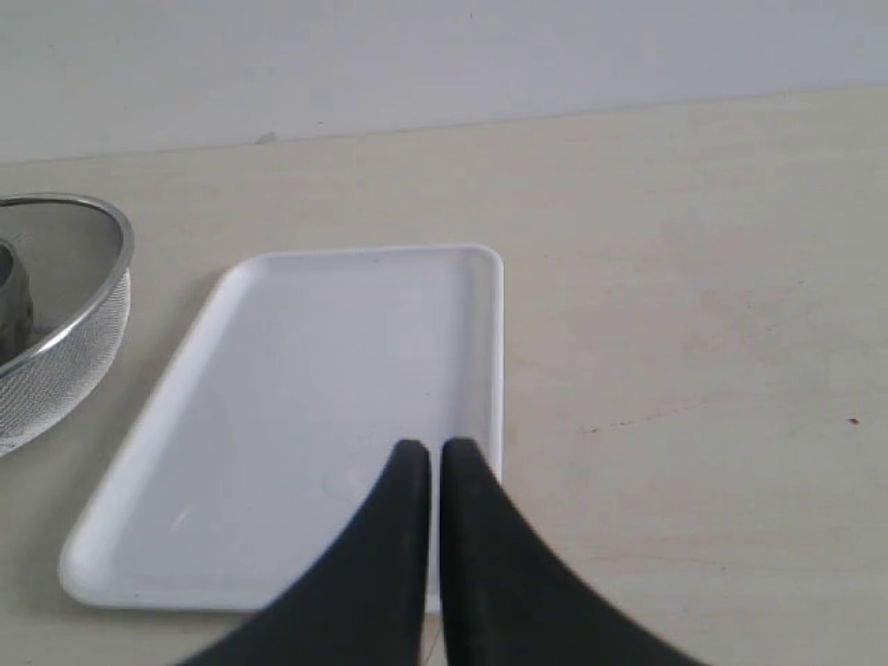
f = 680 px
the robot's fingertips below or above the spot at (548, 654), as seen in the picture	Above
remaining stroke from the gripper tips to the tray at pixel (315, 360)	26 centimeters
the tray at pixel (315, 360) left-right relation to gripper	Left
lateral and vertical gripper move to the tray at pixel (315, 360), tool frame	Left: 7 centimeters / down: 9 centimeters
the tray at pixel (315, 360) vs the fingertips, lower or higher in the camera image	Higher
